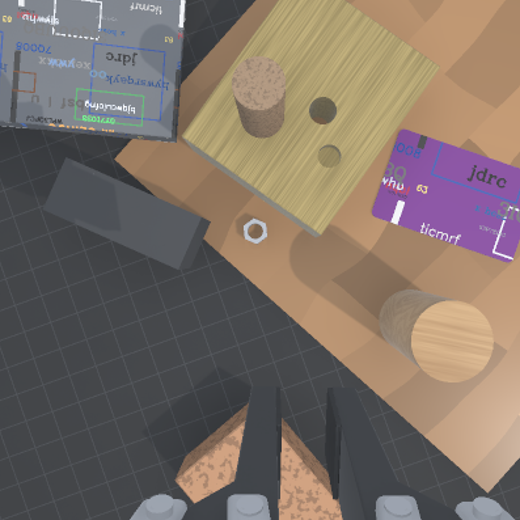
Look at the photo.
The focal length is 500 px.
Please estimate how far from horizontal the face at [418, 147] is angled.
0°.
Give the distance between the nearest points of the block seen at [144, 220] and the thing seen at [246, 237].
20 millimetres.
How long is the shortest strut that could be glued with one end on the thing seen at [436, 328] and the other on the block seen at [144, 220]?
111 millimetres.
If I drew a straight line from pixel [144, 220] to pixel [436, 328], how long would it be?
151 millimetres.
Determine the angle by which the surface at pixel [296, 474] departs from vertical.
90°.
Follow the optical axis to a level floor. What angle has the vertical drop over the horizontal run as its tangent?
88°.
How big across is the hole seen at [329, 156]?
12 millimetres.
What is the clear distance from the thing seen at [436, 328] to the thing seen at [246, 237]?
78 millimetres.
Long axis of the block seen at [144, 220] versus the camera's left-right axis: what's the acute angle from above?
24°.
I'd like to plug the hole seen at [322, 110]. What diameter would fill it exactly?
14 millimetres.
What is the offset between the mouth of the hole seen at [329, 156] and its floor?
6 millimetres.
